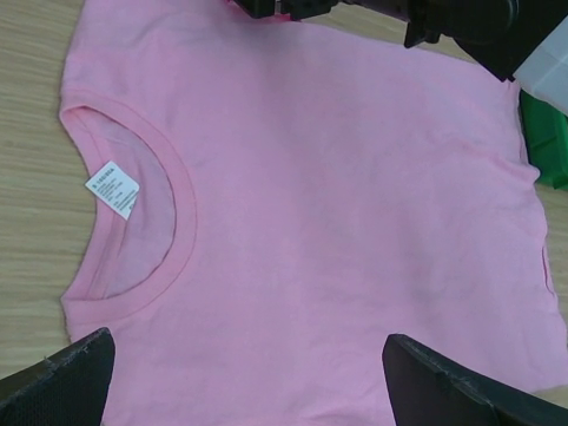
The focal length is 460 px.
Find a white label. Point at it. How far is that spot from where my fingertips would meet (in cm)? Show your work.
Where the fingertips would meet: pixel (252, 340), depth: about 14.9 cm
White label: pixel (111, 185), depth: about 36.9 cm
Forward = object depth - fingertip depth = 36.9 - 14.9 = 22.0 cm
Right of the fingertips: about -11.8 cm
Down from the fingertips: about -9.6 cm
Total distance = sqrt(forward^2 + right^2 + down^2) = sqrt(22.0^2 + (-11.8)^2 + (-9.6)^2) = 26.7 cm
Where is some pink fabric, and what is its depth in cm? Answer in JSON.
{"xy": [338, 201], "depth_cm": 48.5}
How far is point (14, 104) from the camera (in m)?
0.346
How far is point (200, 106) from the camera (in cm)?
42.4
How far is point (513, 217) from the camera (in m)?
0.631
